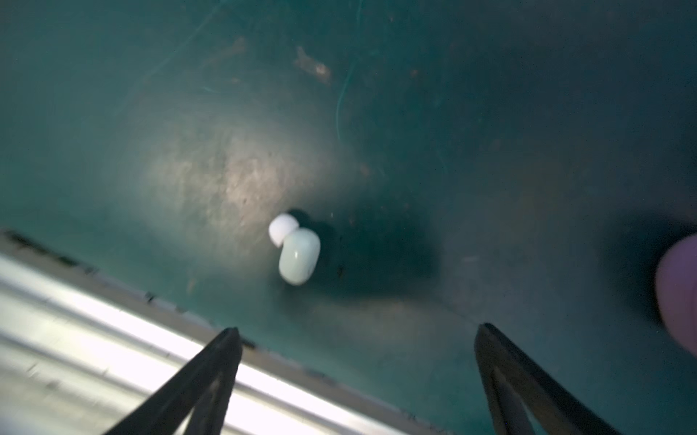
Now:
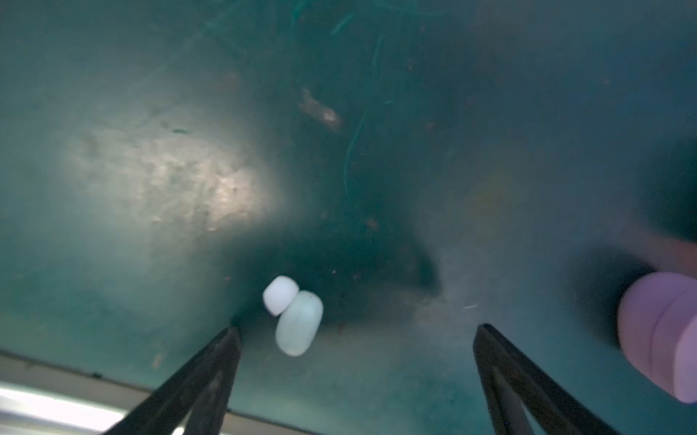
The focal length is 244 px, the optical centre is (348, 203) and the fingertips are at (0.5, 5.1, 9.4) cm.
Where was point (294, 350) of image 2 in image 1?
[294, 278]
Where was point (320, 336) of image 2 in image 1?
[320, 275]
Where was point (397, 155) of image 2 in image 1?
[384, 103]
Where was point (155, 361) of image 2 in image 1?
[189, 287]
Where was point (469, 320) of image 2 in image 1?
[471, 275]
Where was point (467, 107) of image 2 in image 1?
[451, 54]
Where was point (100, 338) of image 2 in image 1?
[149, 263]
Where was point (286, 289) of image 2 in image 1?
[288, 224]
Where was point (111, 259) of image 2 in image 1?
[156, 196]
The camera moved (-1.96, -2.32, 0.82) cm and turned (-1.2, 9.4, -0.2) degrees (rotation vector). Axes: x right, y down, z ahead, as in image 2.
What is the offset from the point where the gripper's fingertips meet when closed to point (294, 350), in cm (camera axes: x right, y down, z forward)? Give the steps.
Match in image 1: (294, 278)
Lens distortion: small
Corrected for the turn = (294, 278) rotated by (1.2, -9.4, 0.2) degrees = (250, 276)
Parallax in y = 276 - 350 = -74 px
Pixels from centre = 276 - 203 = 73 px
Depth = (focal length * move down - pixels from centre * move ahead) / parallax = (244 * (-2.32) - 73 * 0.82) / (-74) = (-566.08 - 59.86) / (-74) = -625.94 / (-74) = 8.5 cm
Right of the camera: about -1.9 cm
Down from the camera: about 4.8 cm
From the fingertips = (right, down, depth) - fingertips = (-1.9, 4.8, 8.5) - (0.5, 5.1, 9.4) = (-2.4, -0.3, -0.9) cm
Would closing now pinch that exact spot? maybe
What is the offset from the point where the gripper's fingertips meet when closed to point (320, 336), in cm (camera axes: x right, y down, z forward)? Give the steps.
Match in image 1: (320, 275)
Lens distortion: small
Corrected for the turn = (320, 275) rotated by (1.2, -9.4, 0.2) degrees = (278, 272)
Parallax in y = 272 - 336 = -64 px
Pixels from centre = 272 - 203 = 69 px
Depth = (focal length * move down - pixels from centre * move ahead) / parallax = (244 * (-2.32) - 69 * 0.82) / (-64) = (-566.08 - 56.58) / (-64) = -622.66 / (-64) = 9.7 cm
Right of the camera: about -1.2 cm
Down from the camera: about 5.0 cm
From the fingertips = (right, down, depth) - fingertips = (-1.2, 5.0, 9.7) - (0.5, 5.1, 9.4) = (-1.7, -0.1, 0.3) cm
Would closing now pinch that exact spot? yes
